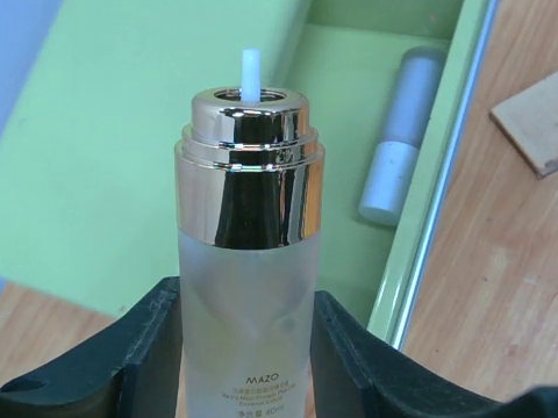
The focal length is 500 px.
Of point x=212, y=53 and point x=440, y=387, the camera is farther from point x=212, y=53.
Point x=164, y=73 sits 27.9 cm from the camera.
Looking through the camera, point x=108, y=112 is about 27.6 cm away.
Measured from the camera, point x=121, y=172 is 26.4 cm away.
